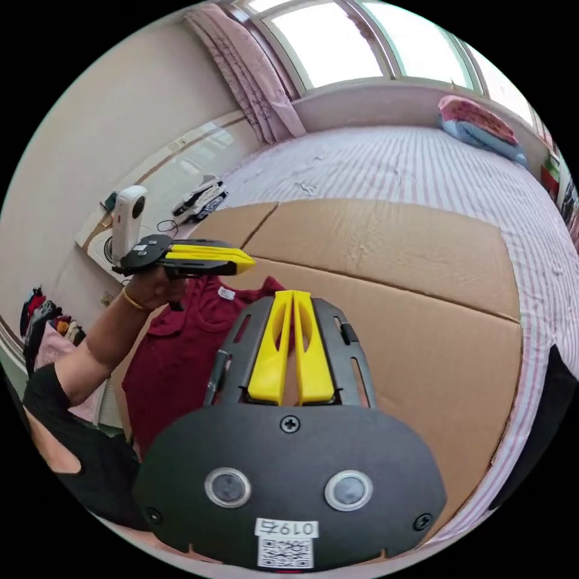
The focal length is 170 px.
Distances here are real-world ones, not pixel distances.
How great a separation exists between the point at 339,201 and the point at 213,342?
0.817 m

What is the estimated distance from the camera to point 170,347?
62.2 centimetres

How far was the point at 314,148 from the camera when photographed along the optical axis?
61.46 inches

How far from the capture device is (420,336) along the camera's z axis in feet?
1.053

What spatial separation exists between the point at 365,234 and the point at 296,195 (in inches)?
26.52

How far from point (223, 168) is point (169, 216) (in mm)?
1317

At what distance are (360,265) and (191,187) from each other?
2.791 meters

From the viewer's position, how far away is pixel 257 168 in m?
1.817

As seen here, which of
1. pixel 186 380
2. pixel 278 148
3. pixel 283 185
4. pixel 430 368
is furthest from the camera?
pixel 278 148

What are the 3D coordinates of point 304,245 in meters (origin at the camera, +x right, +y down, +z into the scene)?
(0.056, -0.198, 0.638)

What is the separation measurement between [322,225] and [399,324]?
0.490 metres

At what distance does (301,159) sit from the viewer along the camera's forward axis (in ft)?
4.716

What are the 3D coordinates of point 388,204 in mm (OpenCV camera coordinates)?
(419, -390, 583)

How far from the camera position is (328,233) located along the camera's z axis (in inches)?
24.44

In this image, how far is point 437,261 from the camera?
38.6 cm

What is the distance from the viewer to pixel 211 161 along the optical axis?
213.4cm

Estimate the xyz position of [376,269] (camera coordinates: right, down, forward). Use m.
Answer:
(0.258, -0.077, 0.461)

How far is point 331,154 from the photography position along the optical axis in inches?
49.34

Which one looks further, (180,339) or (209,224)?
(209,224)

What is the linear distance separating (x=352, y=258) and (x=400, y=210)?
1.068 feet

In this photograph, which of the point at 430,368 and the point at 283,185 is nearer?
the point at 430,368

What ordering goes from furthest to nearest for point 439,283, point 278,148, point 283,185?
1. point 278,148
2. point 283,185
3. point 439,283

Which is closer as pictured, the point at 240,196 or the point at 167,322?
the point at 167,322
